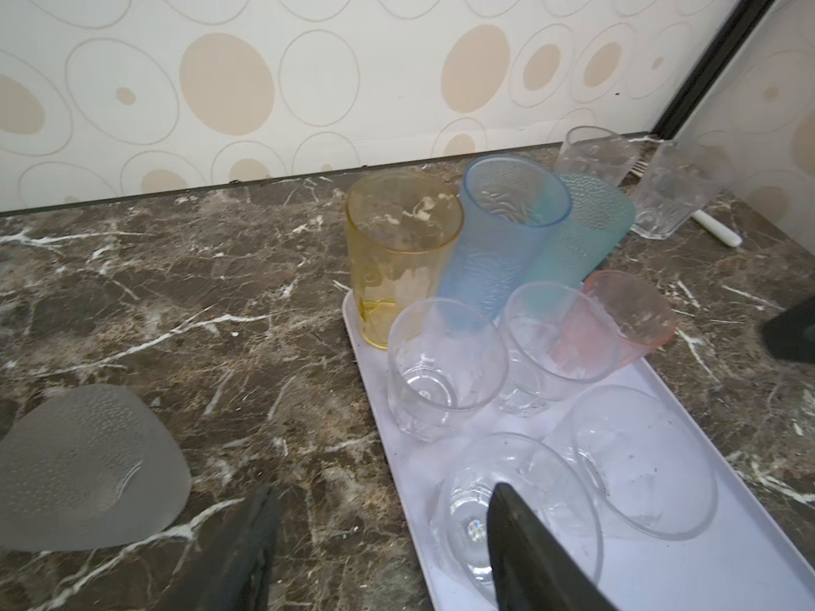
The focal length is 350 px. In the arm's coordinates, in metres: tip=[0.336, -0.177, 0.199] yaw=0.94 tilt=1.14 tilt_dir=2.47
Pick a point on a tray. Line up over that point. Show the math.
Tray: pixel (736, 572)
Where the gripper would land: (354, 568)
Gap right in the picture ≈ 0.280 m
Gap up in the picture ≈ -0.004 m
Picture right, in the arm's axes = (cos(yaw), sin(yaw)) = (cos(0.94), sin(0.94)) = (0.590, 0.808)
Picture up, in the arm's axes = (-sin(yaw), cos(yaw)) = (-0.808, 0.590)
Move = gap right × picture right + gap up × picture up = 0.280 × (0.590, 0.808) + (-0.004) × (-0.808, 0.590) = (0.168, 0.224) m
Goal = tip + move = (0.336, -0.177) + (0.168, 0.224) = (0.504, 0.047) m
Length of the move = √(0.168² + 0.224²) = 0.280 m
Lined up already (within 0.02 m)? 0.280 ≥ 0.02, so no
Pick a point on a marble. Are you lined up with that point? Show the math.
Marble: pixel (180, 294)
Where the gripper would land: (354, 568)
Gap right in the picture ≈ -0.190 m
Gap up in the picture ≈ 0.219 m
Picture right, in the arm's axes = (cos(yaw), sin(yaw)) = (cos(0.94), sin(0.94)) = (0.590, 0.808)
Picture up, in the arm's axes = (-sin(yaw), cos(yaw)) = (-0.808, 0.590)
Move = gap right × picture right + gap up × picture up = -0.190 × (0.590, 0.808) + 0.219 × (-0.808, 0.590) = (-0.289, -0.024) m
Goal = tip + move = (0.336, -0.177) + (-0.289, -0.024) = (0.047, -0.201) m
Length of the move = √((-0.289)² + (-0.024)²) = 0.290 m
Lined up (within 0.02 m)? 0.290 ≥ 0.02, so no
